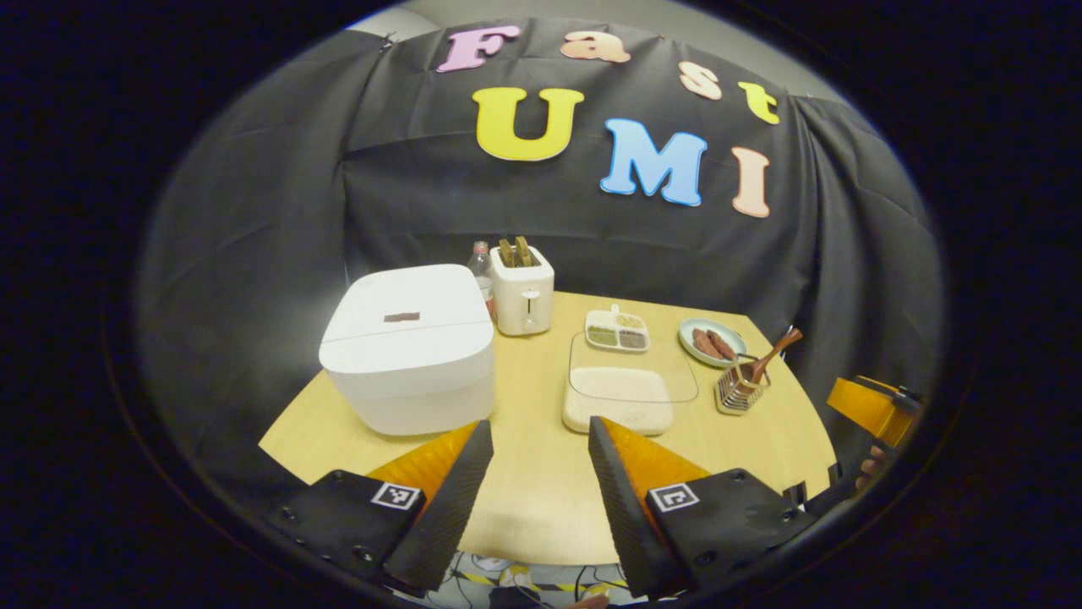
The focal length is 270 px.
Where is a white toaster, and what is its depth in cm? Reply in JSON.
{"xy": [524, 282], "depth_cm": 58.6}
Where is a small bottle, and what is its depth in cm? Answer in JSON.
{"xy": [478, 265], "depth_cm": 62.3}
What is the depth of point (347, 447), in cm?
31.8
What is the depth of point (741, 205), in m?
0.704
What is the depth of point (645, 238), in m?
0.851
